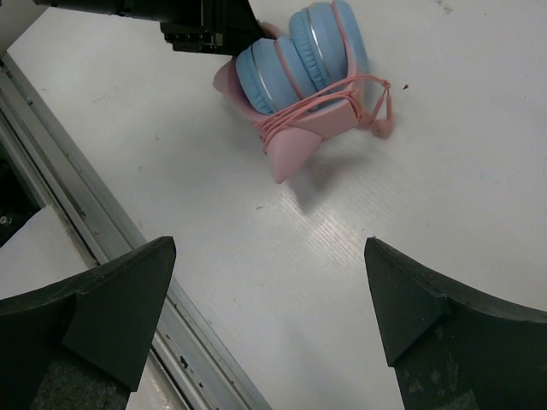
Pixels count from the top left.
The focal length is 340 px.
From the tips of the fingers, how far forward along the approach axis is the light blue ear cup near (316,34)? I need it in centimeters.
19.4
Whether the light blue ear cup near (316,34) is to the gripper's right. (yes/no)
Yes
